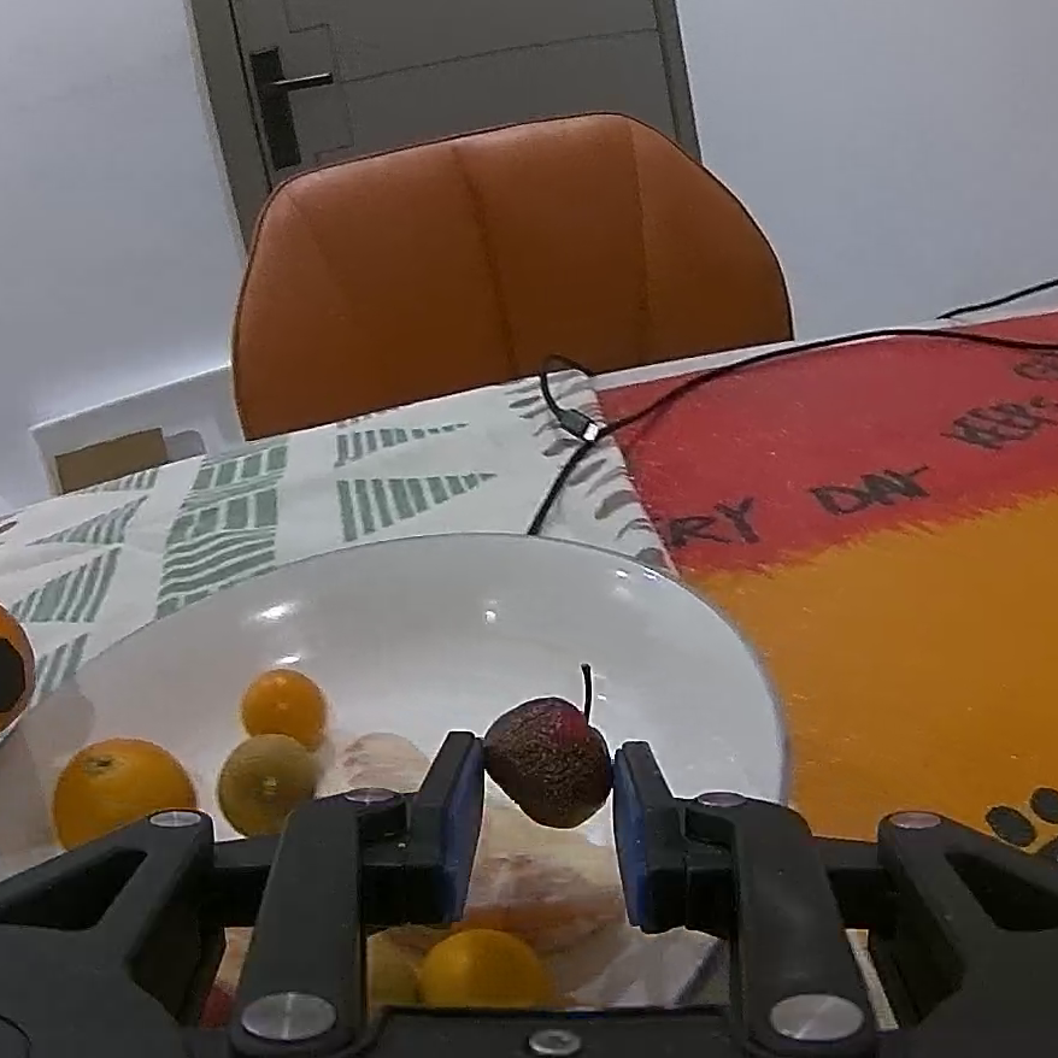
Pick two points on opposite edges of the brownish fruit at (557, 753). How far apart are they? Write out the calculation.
Physical size ≈ 2.0 cm
Opposite edges: (527, 701), (592, 812)
Size in pixels = √((592 - 527)² + (812 - 701)²) = 129 px
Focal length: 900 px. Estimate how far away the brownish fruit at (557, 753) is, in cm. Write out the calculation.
Depth = focal length × physical size / size in pixels = 900 × 2.0 / 129 = 14.0 cm
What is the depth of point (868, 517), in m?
0.33
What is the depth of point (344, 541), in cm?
37.5
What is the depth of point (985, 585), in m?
0.28
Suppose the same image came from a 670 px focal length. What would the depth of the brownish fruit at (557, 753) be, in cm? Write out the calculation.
Depth = focal length × physical size / size in pixels = 670 × 2.0 / 129 = 10.4 cm
